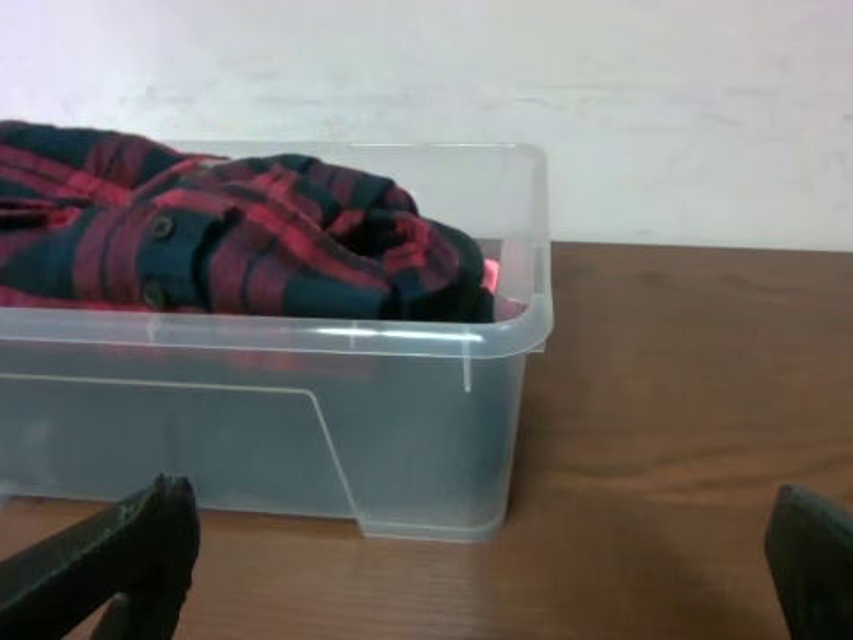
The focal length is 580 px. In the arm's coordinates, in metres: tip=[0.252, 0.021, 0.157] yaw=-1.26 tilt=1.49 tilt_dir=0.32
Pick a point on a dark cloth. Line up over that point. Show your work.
Dark cloth: at (79, 219)
Going straight down, the gripper lands: below the picture
Gap right in the picture ≈ -0.161 m
Gap up in the picture ≈ 0.150 m
Picture right, in the arm's axes = (cos(yaw), sin(yaw)) = (cos(-1.26), sin(-1.26)) = (0.306, -0.952)
Picture up, in the arm's axes = (-sin(yaw), cos(yaw)) = (0.952, 0.306)
Move = gap right * picture right + gap up * picture up = -0.161 * (0.306, -0.952) + 0.150 * (0.952, 0.306) = (0.094, 0.199) m
Goal = tip + move = (0.252, 0.021) + (0.094, 0.199) = (0.346, 0.220) m
Length of the move = sqrt(0.094^2 + 0.199^2) = 0.220 m
Lined up before the move (within 0.02 m)? 0.220 >= 0.02, so no
